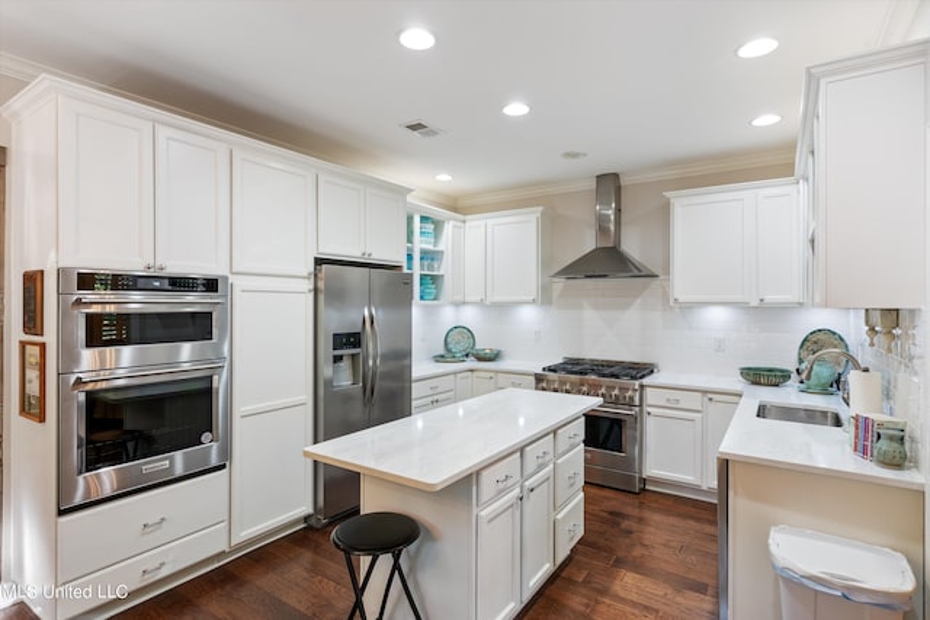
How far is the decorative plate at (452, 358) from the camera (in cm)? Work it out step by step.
Edge pixels: (432, 357), (467, 358)
Real span ≈ 36.9 cm
Span in the image = √((467 − 432)² + (358 − 357)²) = 35 px
Focal length ≈ 480 px
Distance from the camera = focal length × real span / span in the image = 480 × 36.9 / 35 = 506.1 cm
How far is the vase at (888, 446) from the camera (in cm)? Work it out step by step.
Edge pixels: (890, 428), (890, 467)
Real span ≈ 15.0 cm
Span in the image = 467 − 428 = 39 px
Distance from the camera = focal length × real span / span in the image = 480 × 15.0 / 39 = 184.6 cm
